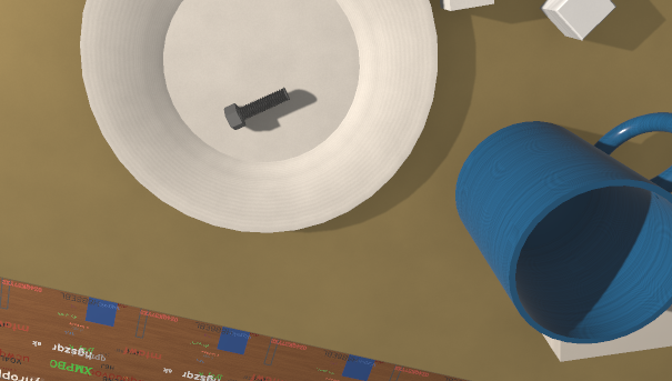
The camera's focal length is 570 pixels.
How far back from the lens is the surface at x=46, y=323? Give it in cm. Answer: around 121.8 cm
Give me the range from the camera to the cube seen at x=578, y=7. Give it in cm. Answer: around 30.2 cm
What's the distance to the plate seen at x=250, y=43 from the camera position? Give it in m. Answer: around 0.316 m
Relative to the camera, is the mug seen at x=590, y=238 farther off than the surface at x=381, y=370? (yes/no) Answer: no
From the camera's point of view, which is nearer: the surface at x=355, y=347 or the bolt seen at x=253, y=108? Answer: the bolt seen at x=253, y=108
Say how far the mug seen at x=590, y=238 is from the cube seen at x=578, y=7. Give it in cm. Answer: around 13.4 cm
